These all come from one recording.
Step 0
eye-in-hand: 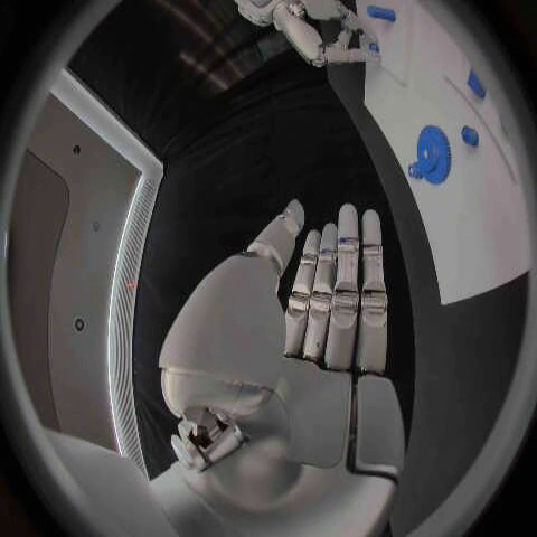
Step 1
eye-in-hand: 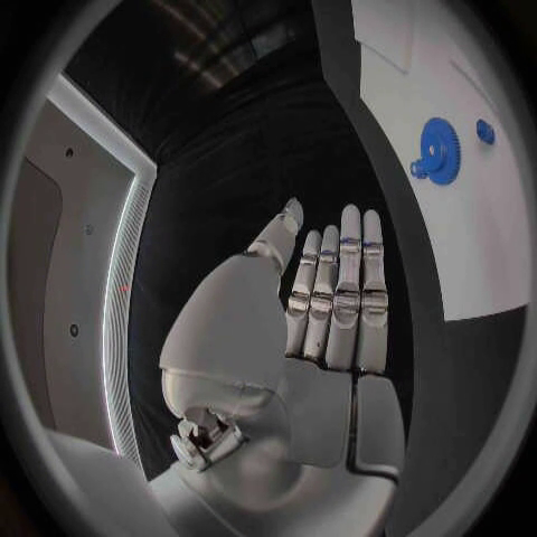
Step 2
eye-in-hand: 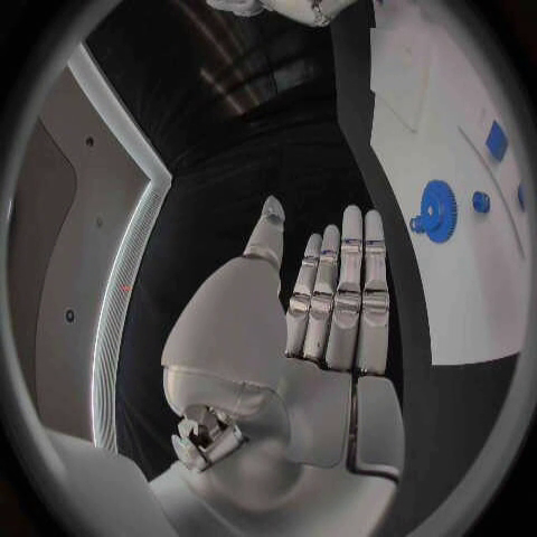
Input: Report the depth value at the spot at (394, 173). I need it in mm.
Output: About 204mm.
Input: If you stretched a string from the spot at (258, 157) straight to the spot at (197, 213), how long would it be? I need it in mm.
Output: Roughly 585mm.
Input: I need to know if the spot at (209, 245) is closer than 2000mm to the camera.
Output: Yes
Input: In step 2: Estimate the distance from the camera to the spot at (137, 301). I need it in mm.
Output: The spot at (137, 301) sits about 1081mm away.
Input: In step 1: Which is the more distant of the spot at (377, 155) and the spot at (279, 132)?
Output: The farther one is the spot at (279, 132).
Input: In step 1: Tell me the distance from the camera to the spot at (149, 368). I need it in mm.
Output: I'd estimate 885mm.
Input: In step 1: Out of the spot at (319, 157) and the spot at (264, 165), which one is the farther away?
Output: The spot at (264, 165), it's more distant.
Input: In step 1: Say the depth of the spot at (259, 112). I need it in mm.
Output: Looks like 884mm.
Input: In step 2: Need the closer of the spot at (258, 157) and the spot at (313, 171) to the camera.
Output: Pretty sure it's the spot at (313, 171).
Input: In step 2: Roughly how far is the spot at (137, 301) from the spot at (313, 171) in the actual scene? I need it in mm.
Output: Around 1635mm.
